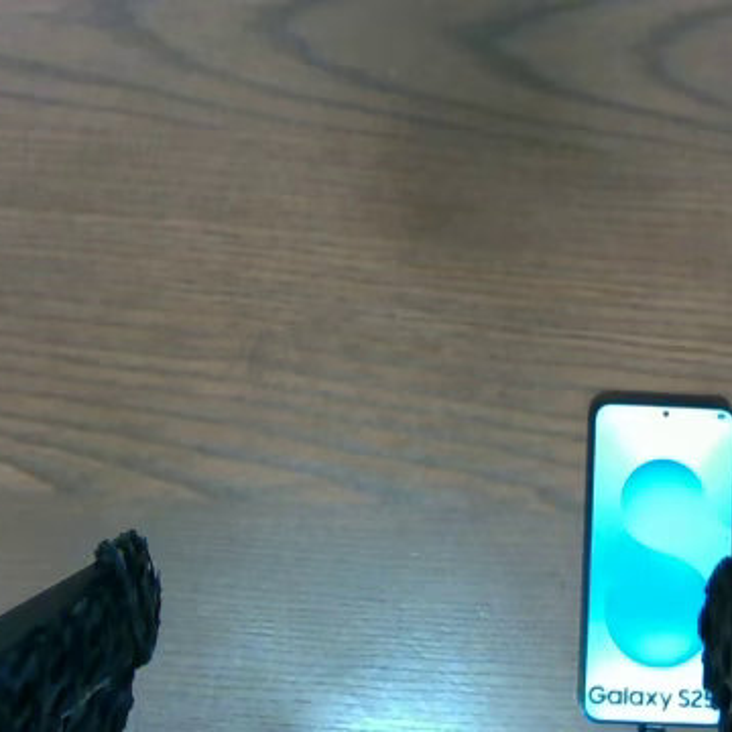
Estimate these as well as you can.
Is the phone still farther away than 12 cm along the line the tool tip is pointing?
yes
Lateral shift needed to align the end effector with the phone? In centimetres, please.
11.7 cm right
